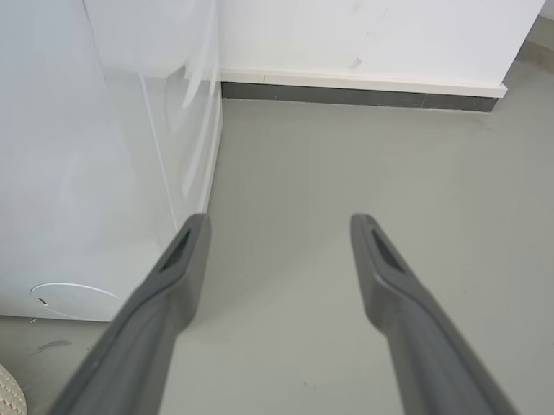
**how much deeper in the frame is point (x=253, y=175) than point (x=204, y=118)
Reply in plain English.**
My estimate is 147 millimeters.

**How far away from the viewer does point (x=234, y=19) sit? Reply in plain English.**
Depth: 748 millimeters.

**Compute the depth of point (x=410, y=125) in camera coordinates. Reply in plain English.**
Approximately 844 millimeters.

